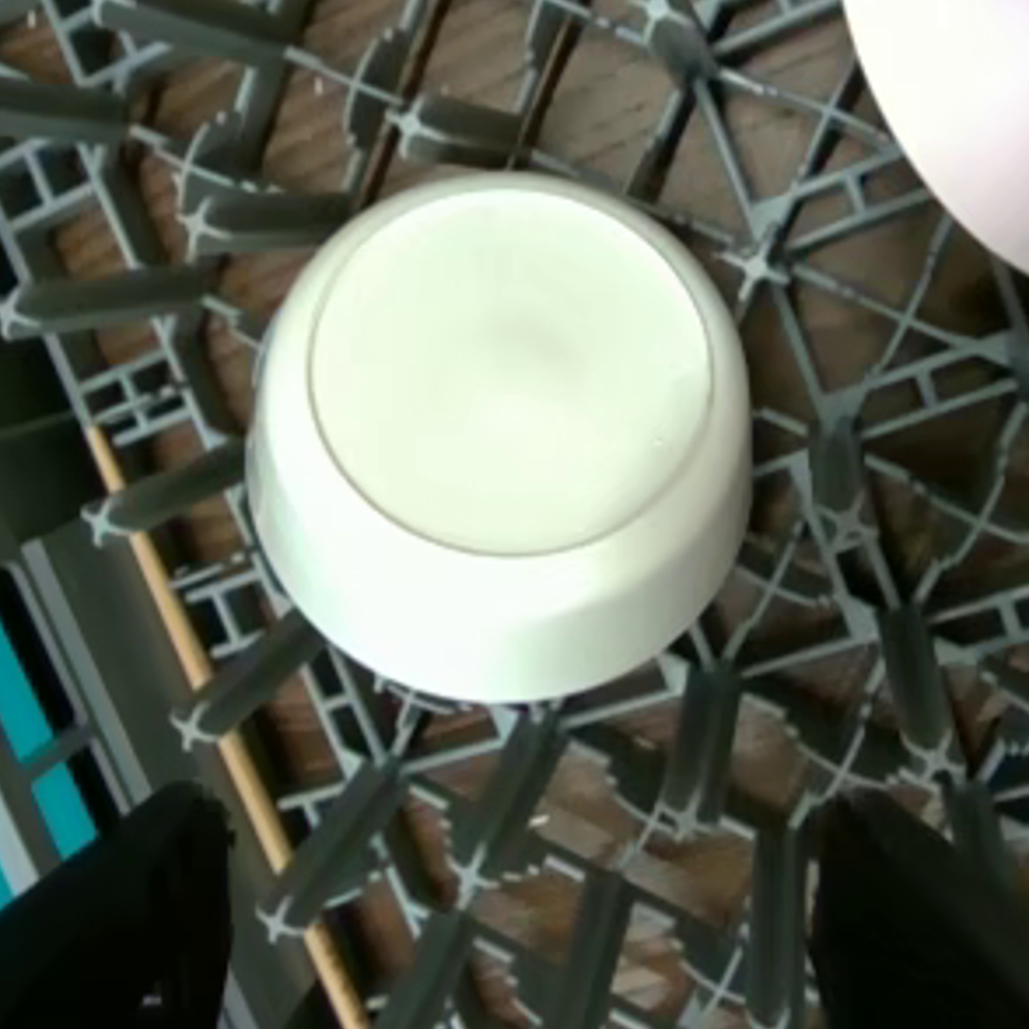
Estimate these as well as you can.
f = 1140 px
Q: In this image, is the white bowl located at (502, 467) narrower than 40 mm? (yes/no)
A: no
Q: From the camera, how far is the white bowl located at (502, 467)? Tell me briefly.
A: I'd estimate 219 mm.
